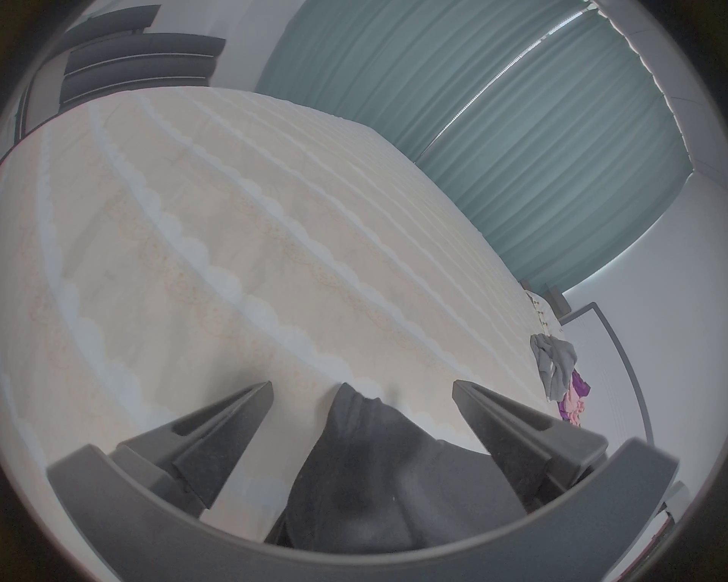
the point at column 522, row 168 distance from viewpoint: 98.8 centimeters.
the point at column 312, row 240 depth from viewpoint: 16.4 centimeters.
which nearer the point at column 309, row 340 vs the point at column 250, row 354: The point at column 250, row 354.
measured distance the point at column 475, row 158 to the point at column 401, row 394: 156.3 centimeters.
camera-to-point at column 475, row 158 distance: 108.6 centimeters.
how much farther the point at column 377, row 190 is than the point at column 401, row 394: 18.9 centimeters.
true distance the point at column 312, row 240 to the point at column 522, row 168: 162.4 centimeters.
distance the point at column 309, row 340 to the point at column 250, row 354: 3.7 centimeters.
